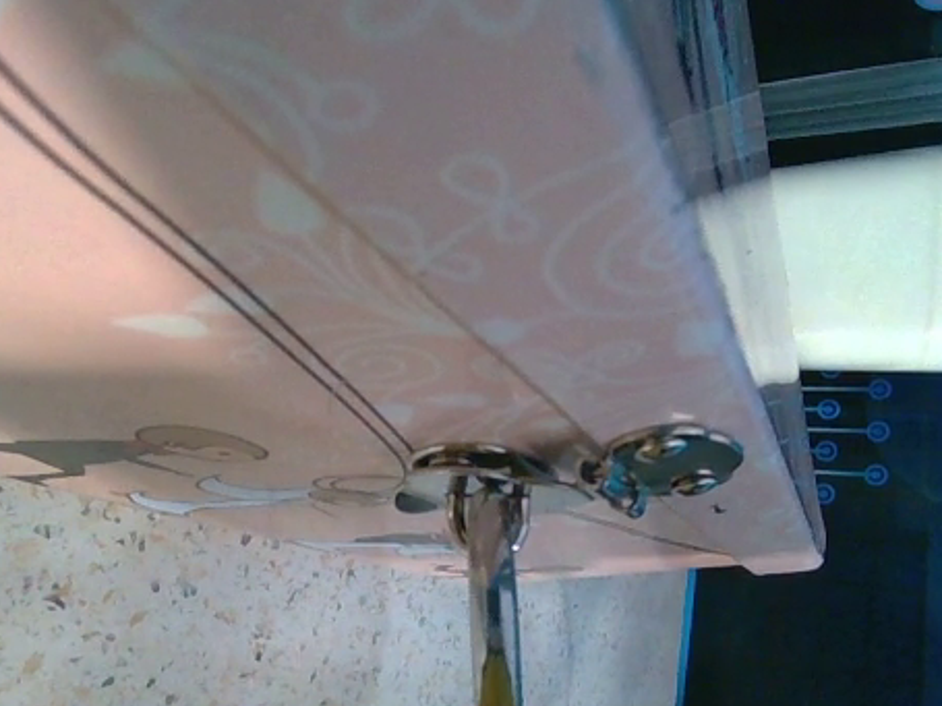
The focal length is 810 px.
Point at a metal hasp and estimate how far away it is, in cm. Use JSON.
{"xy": [675, 458], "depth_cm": 7.5}
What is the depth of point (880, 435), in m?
0.65
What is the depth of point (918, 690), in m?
0.59
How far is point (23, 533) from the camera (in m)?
0.13
